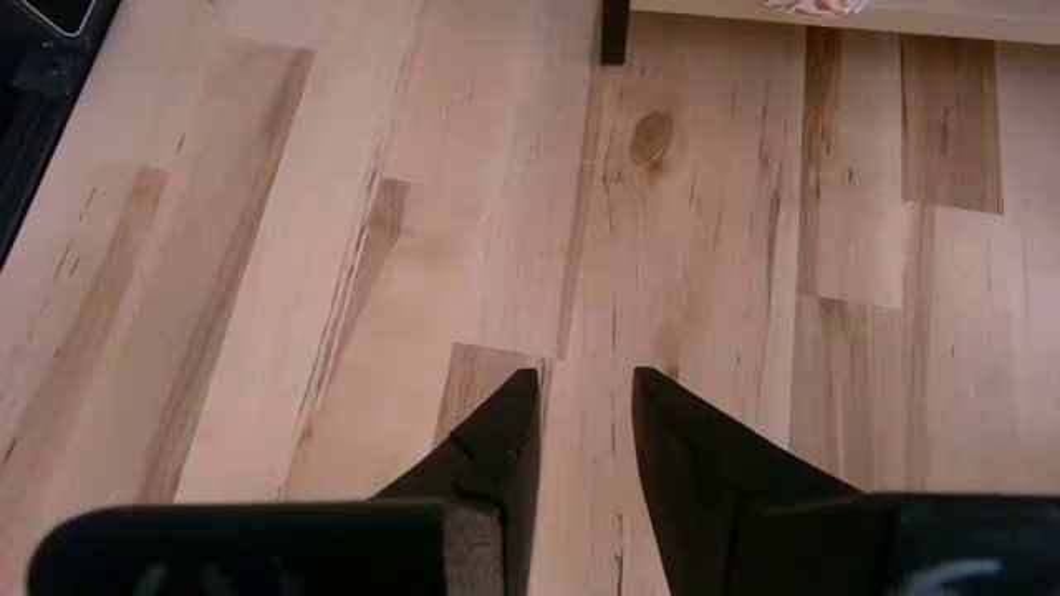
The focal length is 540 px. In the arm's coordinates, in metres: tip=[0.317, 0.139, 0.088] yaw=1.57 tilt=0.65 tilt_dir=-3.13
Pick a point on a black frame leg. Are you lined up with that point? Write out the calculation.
Black frame leg: pixel (616, 42)
Where the gripper would land, going straight down: (569, 424)
Error right in the image ≈ 0.023 m
Error up in the image ≈ 0.167 m
Image right, in the arm's axes = (cos(yaw), sin(yaw)) = (cos(1.57), sin(1.57)) = (0.001, 1.000)
Image up, in the arm's axes = (-sin(yaw), cos(yaw)) = (-1.000, 0.001)
Move = error right × image right + error up × image up = 0.023 × (0.001, 1.000) + 0.167 × (-1.000, 0.001) = (-0.167, 0.023) m
Target = tip + move = (0.317, 0.139) + (-0.167, 0.023) = (0.150, 0.162) m
Length of the move = √((-0.167)² + 0.023²) = 0.169 m
Lined up (within 0.02 m)? 0.169 ≥ 0.02, so no
